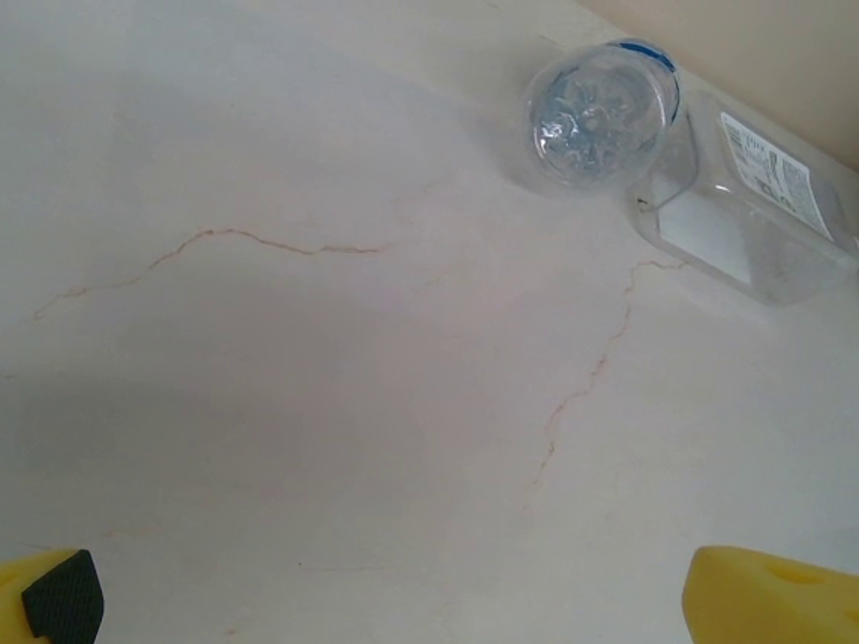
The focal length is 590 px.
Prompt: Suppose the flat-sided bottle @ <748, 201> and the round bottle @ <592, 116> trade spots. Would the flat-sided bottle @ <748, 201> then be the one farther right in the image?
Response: no

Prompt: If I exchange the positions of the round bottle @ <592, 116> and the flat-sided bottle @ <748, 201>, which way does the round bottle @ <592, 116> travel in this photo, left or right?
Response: right

